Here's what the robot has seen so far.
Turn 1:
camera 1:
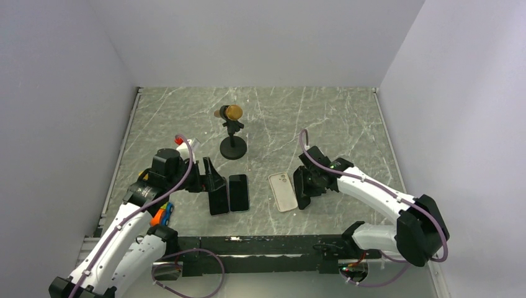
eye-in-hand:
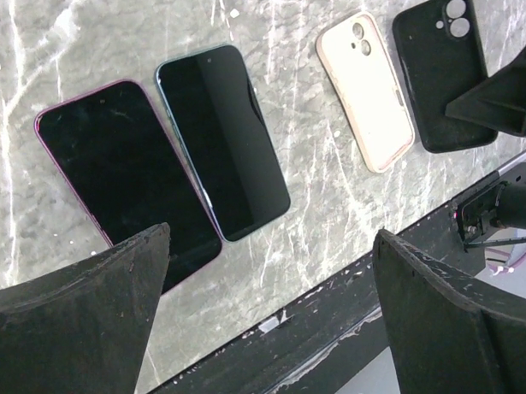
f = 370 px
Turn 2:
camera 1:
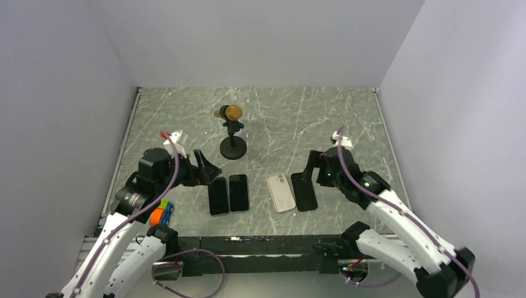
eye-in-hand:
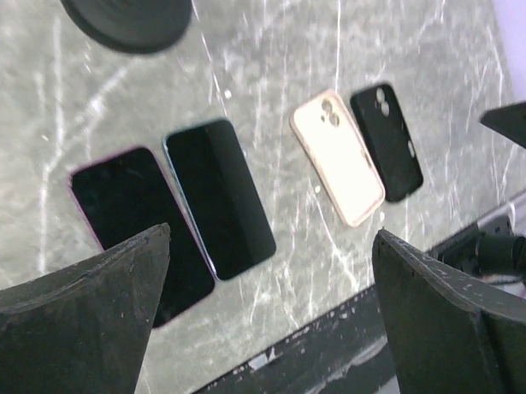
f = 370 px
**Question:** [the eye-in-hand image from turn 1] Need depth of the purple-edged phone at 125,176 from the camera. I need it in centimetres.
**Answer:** About 24.9 cm from the camera.

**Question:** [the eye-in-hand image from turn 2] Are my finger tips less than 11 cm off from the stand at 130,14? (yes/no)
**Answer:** No.

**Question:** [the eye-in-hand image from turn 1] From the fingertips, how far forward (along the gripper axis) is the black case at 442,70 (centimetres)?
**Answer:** 24.8 cm along the approach axis.

